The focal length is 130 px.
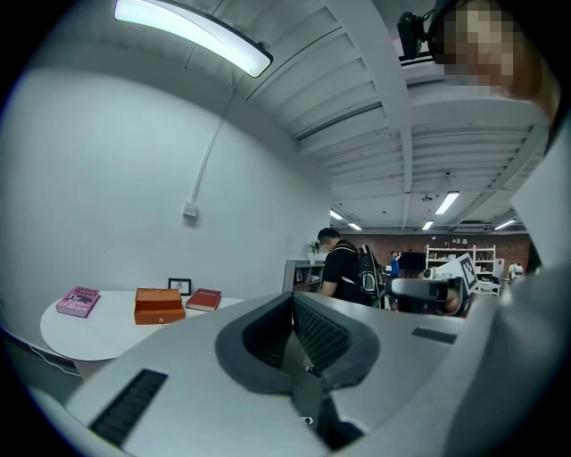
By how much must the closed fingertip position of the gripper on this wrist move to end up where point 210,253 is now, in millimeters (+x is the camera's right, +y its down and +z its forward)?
(-573, 129, 801)

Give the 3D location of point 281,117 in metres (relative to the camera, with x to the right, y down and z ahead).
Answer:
(-0.060, -1.288, 1.303)

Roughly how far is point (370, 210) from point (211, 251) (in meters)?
4.218

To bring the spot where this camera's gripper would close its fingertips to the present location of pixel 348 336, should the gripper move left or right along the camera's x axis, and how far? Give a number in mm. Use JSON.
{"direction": "right", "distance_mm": 21}

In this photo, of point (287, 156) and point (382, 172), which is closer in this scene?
point (287, 156)

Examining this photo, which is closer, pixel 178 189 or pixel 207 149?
pixel 178 189

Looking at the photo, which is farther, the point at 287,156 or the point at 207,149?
the point at 287,156

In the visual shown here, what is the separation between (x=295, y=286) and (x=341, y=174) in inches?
82.32

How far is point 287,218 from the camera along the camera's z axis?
4.898ft

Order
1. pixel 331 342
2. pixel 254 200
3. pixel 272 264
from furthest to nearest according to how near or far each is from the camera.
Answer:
1. pixel 272 264
2. pixel 254 200
3. pixel 331 342

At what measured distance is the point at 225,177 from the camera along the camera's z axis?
988 mm

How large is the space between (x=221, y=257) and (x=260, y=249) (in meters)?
0.374

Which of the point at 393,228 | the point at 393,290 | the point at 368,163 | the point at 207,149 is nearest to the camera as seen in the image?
the point at 393,290

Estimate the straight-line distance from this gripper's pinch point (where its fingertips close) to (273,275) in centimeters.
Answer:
131.3

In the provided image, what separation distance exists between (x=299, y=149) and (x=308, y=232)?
111.3 centimetres

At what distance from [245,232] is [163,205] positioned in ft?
2.135

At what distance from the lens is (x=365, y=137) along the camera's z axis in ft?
4.544

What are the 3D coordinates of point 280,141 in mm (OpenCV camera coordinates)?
(-71, -1020, 1419)

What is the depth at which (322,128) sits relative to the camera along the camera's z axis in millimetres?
1372

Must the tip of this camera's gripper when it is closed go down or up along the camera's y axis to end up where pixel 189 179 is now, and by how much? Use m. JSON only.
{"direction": "up", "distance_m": 0.394}

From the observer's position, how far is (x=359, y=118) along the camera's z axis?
110.5 centimetres

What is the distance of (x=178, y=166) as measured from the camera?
73.5 centimetres

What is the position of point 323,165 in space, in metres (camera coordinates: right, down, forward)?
(0.621, -1.064, 2.118)

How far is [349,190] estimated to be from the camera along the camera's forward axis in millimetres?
2814

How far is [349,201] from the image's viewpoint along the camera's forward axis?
3.399m

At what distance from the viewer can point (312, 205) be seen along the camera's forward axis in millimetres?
1857

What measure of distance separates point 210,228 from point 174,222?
0.252 meters
